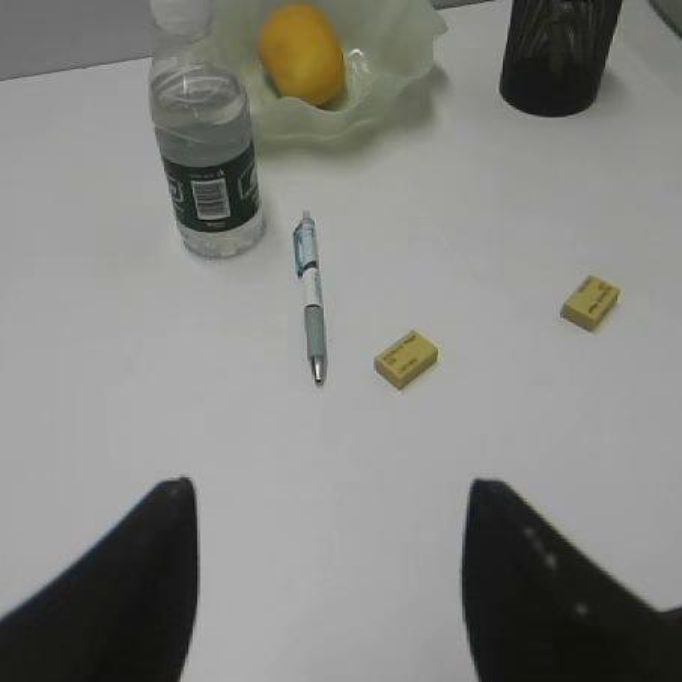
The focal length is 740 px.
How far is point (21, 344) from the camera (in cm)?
46.1
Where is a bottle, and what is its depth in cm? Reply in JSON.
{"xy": [205, 151], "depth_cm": 44.0}
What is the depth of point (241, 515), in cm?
37.8
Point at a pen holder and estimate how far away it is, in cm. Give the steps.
Pixel: (560, 54)
Edges: (506, 46), (606, 62)
Apparent span = √((606 - 506)² + (62 - 46)²) = 101 px
True span ≈ 7.7 cm
Distance = focal length × true span / apparent span = 740 × 7.7 / 101 = 56.4 cm
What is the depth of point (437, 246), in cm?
50.1
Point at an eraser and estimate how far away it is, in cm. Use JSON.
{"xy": [405, 359], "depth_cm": 42.6}
